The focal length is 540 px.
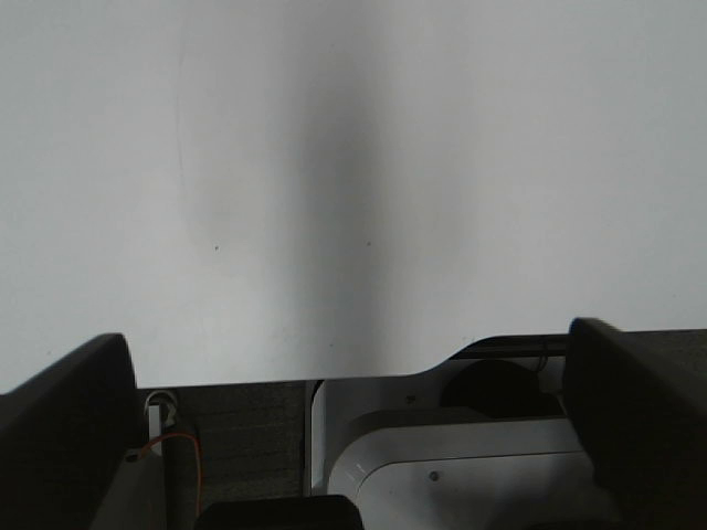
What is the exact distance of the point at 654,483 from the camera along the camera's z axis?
91 millimetres

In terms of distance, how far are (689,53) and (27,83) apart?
0.390 m

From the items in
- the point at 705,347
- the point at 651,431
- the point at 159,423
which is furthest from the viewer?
the point at 159,423

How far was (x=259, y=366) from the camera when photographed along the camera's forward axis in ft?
1.084

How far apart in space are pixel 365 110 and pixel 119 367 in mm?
238

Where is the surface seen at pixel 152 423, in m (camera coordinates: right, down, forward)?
(-0.384, 0.354, 1.065)

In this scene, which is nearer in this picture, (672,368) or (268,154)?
(672,368)

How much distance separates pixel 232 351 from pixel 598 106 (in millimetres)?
270

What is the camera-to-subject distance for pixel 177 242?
0.314m

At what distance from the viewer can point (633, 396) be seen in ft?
0.316

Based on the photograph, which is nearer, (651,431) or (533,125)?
(651,431)

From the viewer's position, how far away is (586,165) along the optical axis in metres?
0.345

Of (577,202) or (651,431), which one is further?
(577,202)

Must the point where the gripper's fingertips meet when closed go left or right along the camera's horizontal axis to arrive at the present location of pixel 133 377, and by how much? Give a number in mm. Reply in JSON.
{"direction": "left", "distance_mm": 48}

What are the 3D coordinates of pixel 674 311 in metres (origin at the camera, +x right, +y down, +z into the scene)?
(0.216, 0.048, 0.369)

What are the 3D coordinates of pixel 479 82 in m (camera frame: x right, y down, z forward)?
(0.077, -0.095, 0.328)

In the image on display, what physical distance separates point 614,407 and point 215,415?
3.622 ft

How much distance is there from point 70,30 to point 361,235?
193 mm

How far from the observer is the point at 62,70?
11.53 inches

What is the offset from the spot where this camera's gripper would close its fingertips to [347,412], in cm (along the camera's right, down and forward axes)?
(-0.5, 19.7, 60.7)

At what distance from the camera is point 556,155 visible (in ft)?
1.121

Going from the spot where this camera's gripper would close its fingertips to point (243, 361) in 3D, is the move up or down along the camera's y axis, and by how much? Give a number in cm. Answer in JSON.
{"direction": "down", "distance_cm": 4.1}

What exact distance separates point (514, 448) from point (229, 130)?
1.457 feet

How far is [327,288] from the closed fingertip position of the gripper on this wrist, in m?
0.210

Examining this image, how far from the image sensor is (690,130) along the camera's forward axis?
1.158 ft

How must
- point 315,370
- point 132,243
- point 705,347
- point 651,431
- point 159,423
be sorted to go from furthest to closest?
1. point 159,423
2. point 705,347
3. point 315,370
4. point 132,243
5. point 651,431

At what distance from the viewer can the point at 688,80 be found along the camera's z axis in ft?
1.143
